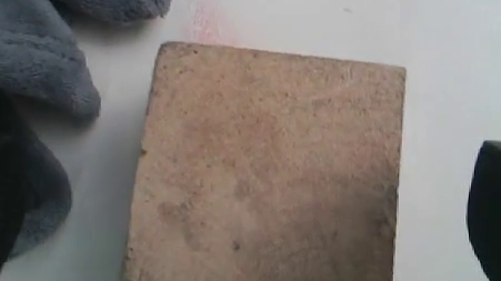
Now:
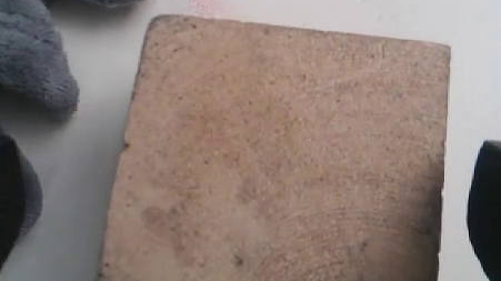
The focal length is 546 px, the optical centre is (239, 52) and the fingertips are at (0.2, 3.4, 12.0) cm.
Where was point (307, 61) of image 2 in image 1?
[289, 81]
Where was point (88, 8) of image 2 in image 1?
[106, 26]
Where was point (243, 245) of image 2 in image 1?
[239, 233]
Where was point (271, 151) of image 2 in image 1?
[260, 157]
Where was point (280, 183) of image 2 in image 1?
[268, 183]
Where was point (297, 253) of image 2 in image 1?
[282, 240]
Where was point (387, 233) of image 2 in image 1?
[353, 224]
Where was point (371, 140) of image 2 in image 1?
[341, 147]
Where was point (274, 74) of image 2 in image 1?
[263, 93]
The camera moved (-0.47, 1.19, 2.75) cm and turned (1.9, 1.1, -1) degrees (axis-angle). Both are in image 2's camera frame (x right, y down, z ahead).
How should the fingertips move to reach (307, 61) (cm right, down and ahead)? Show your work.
In image 1: (289, 81)
Lens distortion: small
Corrected for the turn = (289, 81) rotated by (-1.9, -1.1, 1) degrees = (278, 100)
Disparity in y = 100 − 61 = 39 px
Pixels from centre = 100 − 52 = 48 px
Depth = (focal length × move down − pixels from centre × move ahead) / disparity = (546 × 1.19 − 48 × 2.75) / 39 = (649.74 − 132) / 39 = 517.74 / 39 = 13.3 cm
Right of the camera = (x − centre x) × depth / focal length = (307 − 239) × 13.3 / 546 = 1.7 cm
Down from the camera = (y − centre y) × depth / focal length = (61 − 52) × 13.3 / 546 = 0.2 cm
Offset = (right, down, depth) − fingertips = (1.7, 0.2, 13.3) − (0.2, 3.4, 12.0) = (1.5, -3.2, 1.3) cm
Between the fingers? no
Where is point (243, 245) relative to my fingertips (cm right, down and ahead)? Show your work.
In image 1: (239, 233)
Lens distortion: small
Corrected for the turn = (239, 233) rotated by (-1.9, -1.1, 1) degrees = (225, 253)
Disparity in x = 225 − 243 = -18 px
Pixels from centre = 225 − 239 = -14 px
Depth = (focal length × move right − pixels from centre × move ahead) / disparity = (546 × (-0.47) − (-14) × 2.75) / (-18) = (-256.62 − (-38.5)) / (-18) = -218.12 / (-18) = 12.1 cm
Right of the camera = (x − centre x) × depth / focal length = (243 − 239) × 12.1 / 546 = 0.1 cm
Down from the camera = (y − centre y) × depth / focal length = (245 − 52) × 12.1 / 546 = 4.3 cm
Offset = (right, down, depth) − fingertips = (0.1, 4.3, 12.1) − (0.2, 3.4, 12.0) = (-0.1, 0.9, 0.1) cm
Between the fingers? yes
